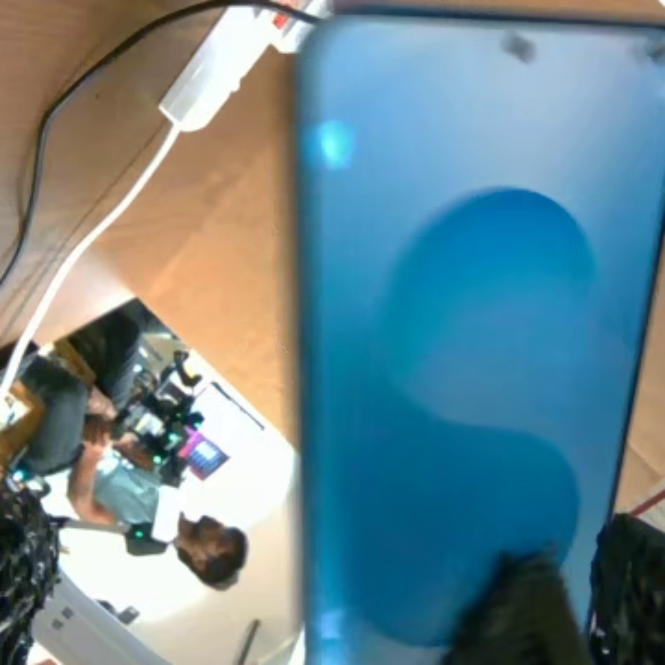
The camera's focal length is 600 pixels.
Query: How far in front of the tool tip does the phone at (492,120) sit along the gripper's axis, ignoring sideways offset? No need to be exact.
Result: around 4 centimeters
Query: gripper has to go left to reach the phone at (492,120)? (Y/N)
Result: N
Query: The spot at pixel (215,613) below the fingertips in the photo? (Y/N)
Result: Y
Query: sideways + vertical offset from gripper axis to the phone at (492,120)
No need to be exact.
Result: right: 3 centimeters, then up: 6 centimeters
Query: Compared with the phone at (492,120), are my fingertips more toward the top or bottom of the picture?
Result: bottom
